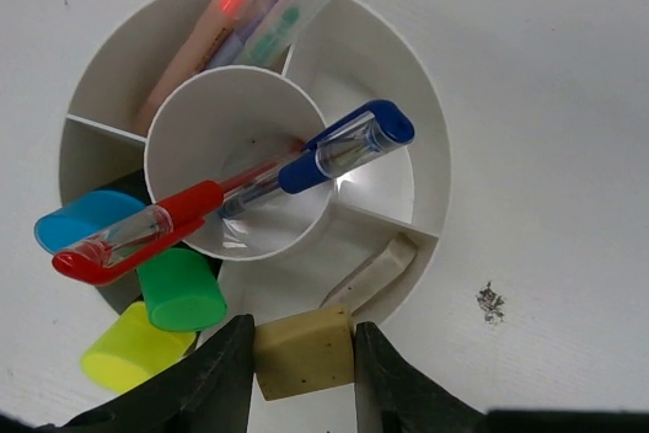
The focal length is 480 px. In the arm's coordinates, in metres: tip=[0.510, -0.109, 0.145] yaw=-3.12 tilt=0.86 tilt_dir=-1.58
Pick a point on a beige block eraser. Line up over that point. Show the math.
Beige block eraser: at (304, 356)
Going straight down, the gripper lands at: (303, 329)
Error right in the picture ≈ 0.001 m
Error up in the picture ≈ -0.006 m
Picture right, in the arm's axes = (cos(yaw), sin(yaw)) = (cos(-3.12), sin(-3.12)) = (-1.000, -0.022)
Picture up, in the arm's axes = (-sin(yaw), cos(yaw)) = (0.022, -1.000)
Move = error right * picture right + error up * picture up = 0.001 * (-1.000, -0.022) + (-0.006) * (0.022, -1.000) = (-0.001, 0.006) m
Target = tip + move = (0.510, -0.109) + (-0.001, 0.006) = (0.509, -0.103) m
Distance to move = sqrt((-0.001)^2 + 0.006^2) = 0.006 m
Lined up before moving (within 0.02 m)? 0.006 < 0.02, so yes
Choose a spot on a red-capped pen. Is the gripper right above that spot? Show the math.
Red-capped pen: at (129, 233)
Going straight down, the gripper lands at: (303, 329)
Error right in the picture ≈ -0.045 m
Error up in the picture ≈ 0.028 m
Picture right, in the arm's axes = (cos(yaw), sin(yaw)) = (cos(-3.12), sin(-3.12)) = (-1.000, -0.022)
Picture up, in the arm's axes = (-sin(yaw), cos(yaw)) = (0.022, -1.000)
Move = error right * picture right + error up * picture up = -0.045 * (-1.000, -0.022) + 0.028 * (0.022, -1.000) = (0.046, -0.027) m
Target = tip + move = (0.510, -0.109) + (0.046, -0.027) = (0.556, -0.136) m
Distance to move = sqrt(0.046^2 + (-0.027)^2) = 0.053 m
Lined up (within 0.02 m)? 0.053 >= 0.02, so no
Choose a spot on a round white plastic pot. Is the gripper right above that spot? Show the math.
Round white plastic pot: at (405, 95)
Going straight down, the gripper lands at: (303, 329)
Error right in the picture ≈ 0.039 m
Error up in the picture ≈ 0.086 m
Picture right, in the arm's axes = (cos(yaw), sin(yaw)) = (cos(-3.12), sin(-3.12)) = (-1.000, -0.022)
Picture up, in the arm's axes = (-sin(yaw), cos(yaw)) = (0.022, -1.000)
Move = error right * picture right + error up * picture up = 0.039 * (-1.000, -0.022) + 0.086 * (0.022, -1.000) = (-0.037, -0.087) m
Target = tip + move = (0.510, -0.109) + (-0.037, -0.087) = (0.473, -0.196) m
Distance to move = sqrt((-0.037)^2 + (-0.087)^2) = 0.095 m
Lined up (within 0.02 m)? 0.095 >= 0.02, so no
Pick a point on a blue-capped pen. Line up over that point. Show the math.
Blue-capped pen: at (344, 143)
Going straight down, the gripper lands at: (303, 329)
Error right in the picture ≈ 0.011 m
Error up in the picture ≈ 0.052 m
Picture right, in the arm's axes = (cos(yaw), sin(yaw)) = (cos(-3.12), sin(-3.12)) = (-1.000, -0.022)
Picture up, in the arm's axes = (-sin(yaw), cos(yaw)) = (0.022, -1.000)
Move = error right * picture right + error up * picture up = 0.011 * (-1.000, -0.022) + 0.052 * (0.022, -1.000) = (-0.010, -0.052) m
Target = tip + move = (0.510, -0.109) + (-0.010, -0.052) = (0.500, -0.161) m
Distance to move = sqrt((-0.010)^2 + (-0.052)^2) = 0.053 m
Lined up before moving (within 0.02 m)? 0.053 >= 0.02, so no
